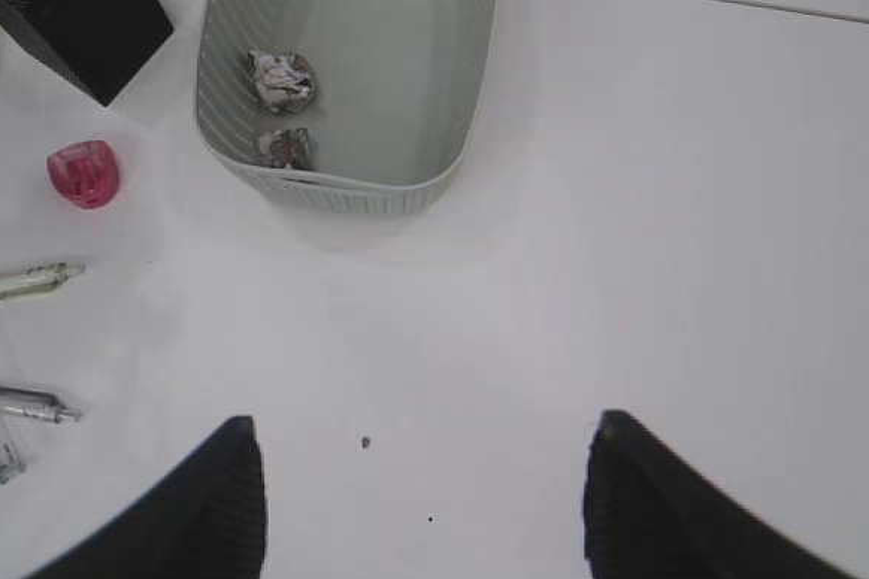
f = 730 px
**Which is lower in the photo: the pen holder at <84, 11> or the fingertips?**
In the photo, the fingertips appear lower than the pen holder at <84, 11>.

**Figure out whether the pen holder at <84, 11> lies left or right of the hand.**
Left, judging by the image.

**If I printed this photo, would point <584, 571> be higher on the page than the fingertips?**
No.

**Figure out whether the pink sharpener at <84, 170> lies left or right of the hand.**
Left, judging by the image.

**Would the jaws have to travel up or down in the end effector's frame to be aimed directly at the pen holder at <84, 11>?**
Go up.

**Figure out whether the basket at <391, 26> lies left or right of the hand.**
Left, judging by the image.

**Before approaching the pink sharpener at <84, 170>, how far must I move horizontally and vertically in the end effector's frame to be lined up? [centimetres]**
It's 20.4cm left and 5.5cm down.

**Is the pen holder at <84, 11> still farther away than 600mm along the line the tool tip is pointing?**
no

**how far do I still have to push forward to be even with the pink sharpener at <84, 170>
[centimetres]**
35.3cm forward.

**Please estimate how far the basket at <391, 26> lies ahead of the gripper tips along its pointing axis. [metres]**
Estimated 0.429m.

